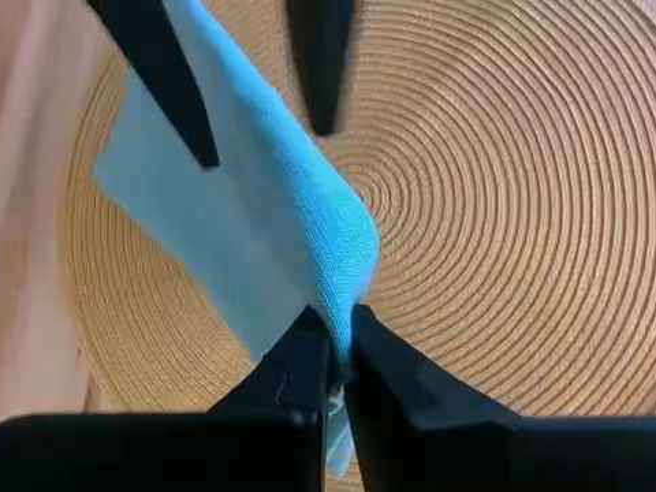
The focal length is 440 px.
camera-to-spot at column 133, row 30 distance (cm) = 7.3
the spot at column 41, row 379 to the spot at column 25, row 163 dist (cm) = 13.7
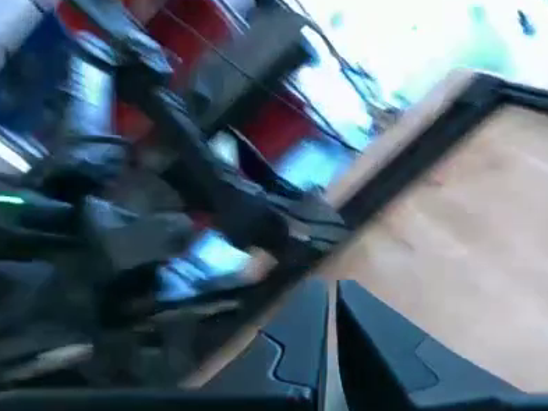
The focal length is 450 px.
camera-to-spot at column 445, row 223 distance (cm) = 53.4
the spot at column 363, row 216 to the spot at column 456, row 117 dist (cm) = 19.5
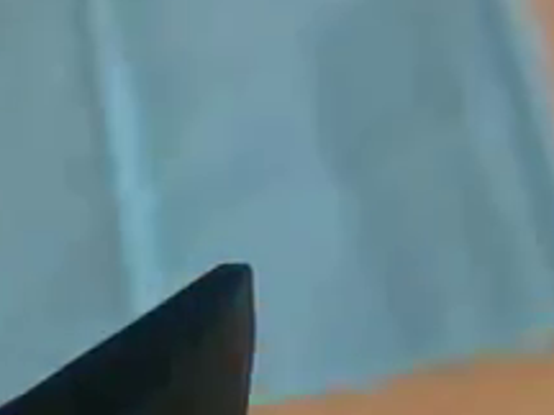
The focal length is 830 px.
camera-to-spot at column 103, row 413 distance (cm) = 6.8
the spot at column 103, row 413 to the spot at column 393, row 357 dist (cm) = 16.2
